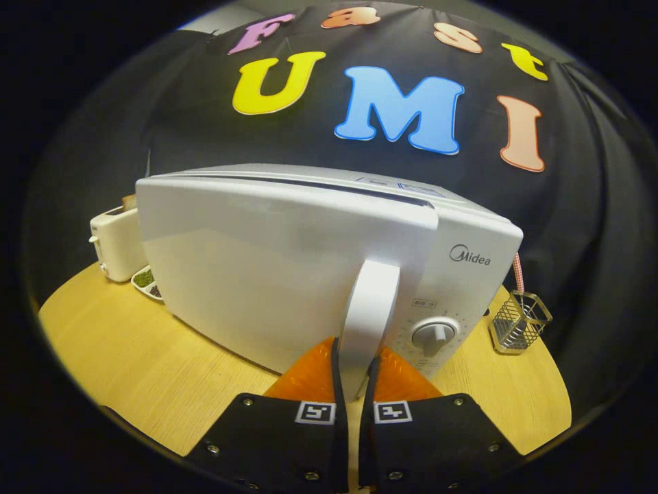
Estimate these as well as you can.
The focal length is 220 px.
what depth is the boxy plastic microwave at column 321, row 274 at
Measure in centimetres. 13.4 cm
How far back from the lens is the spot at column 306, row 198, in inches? 4.7 in
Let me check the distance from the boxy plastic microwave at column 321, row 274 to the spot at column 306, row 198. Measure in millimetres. 51 mm
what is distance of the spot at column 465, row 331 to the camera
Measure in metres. 0.141 m
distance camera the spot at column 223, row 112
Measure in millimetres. 582 mm
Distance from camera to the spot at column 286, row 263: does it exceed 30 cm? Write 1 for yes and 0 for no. 0
